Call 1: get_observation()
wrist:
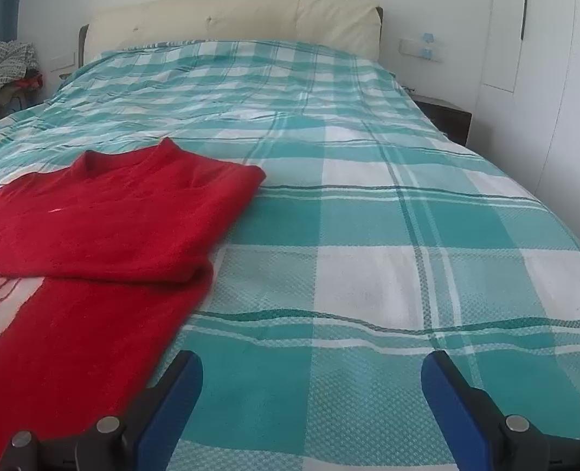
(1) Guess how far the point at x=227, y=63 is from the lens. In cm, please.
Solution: 128.3 cm.
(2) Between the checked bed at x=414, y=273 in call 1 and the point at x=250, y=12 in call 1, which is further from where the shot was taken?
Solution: The point at x=250, y=12 in call 1.
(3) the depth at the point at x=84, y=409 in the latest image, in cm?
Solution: 12.6 cm.
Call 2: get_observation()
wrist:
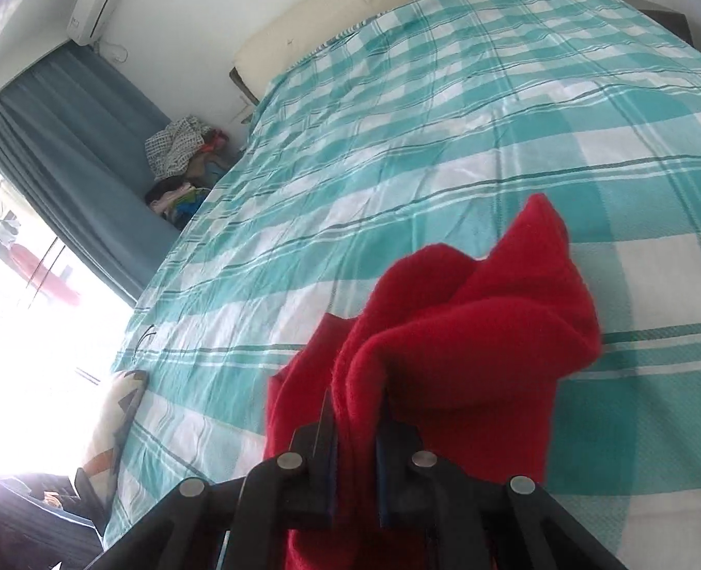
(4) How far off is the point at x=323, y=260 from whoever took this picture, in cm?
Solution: 38.0 cm.
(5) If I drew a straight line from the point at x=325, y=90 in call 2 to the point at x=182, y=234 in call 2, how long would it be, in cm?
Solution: 78.9 cm.
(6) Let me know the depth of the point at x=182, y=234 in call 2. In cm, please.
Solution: 112.9 cm.
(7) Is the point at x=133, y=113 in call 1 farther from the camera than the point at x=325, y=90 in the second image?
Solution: No.
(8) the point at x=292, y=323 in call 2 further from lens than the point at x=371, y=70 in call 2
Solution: No.
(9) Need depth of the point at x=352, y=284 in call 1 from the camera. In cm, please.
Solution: 22.5 cm.
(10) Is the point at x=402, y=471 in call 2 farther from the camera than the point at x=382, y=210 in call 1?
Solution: No.
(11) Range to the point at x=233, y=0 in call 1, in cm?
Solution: 136.2 cm.
